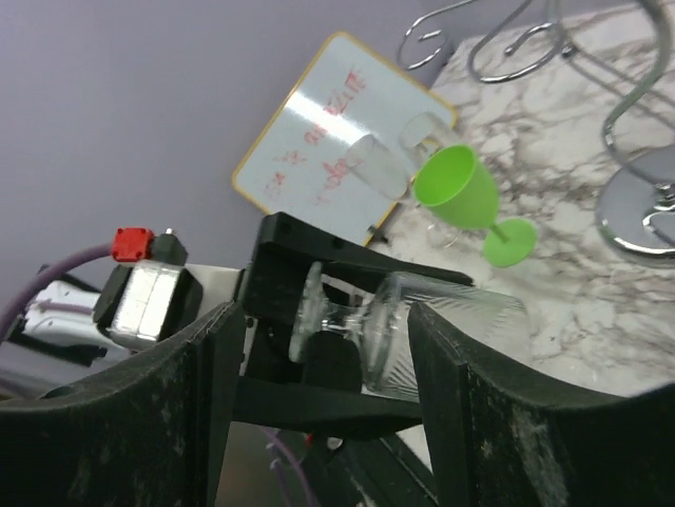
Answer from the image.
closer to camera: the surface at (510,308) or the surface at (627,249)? Of the surface at (510,308) and the surface at (627,249), the one in front from the camera's view is the surface at (510,308).
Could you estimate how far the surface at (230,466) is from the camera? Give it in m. From where the picture was taken, the surface at (230,466) is about 0.763 m away.
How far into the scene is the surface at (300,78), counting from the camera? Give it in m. The surface at (300,78) sits 0.757 m from the camera.
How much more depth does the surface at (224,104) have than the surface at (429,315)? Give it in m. Behind the surface at (429,315), at a greater camera distance, sits the surface at (224,104), by 0.640 m.
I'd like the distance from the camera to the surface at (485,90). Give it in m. The distance from the camera to the surface at (485,90) comes out to 0.762 m.
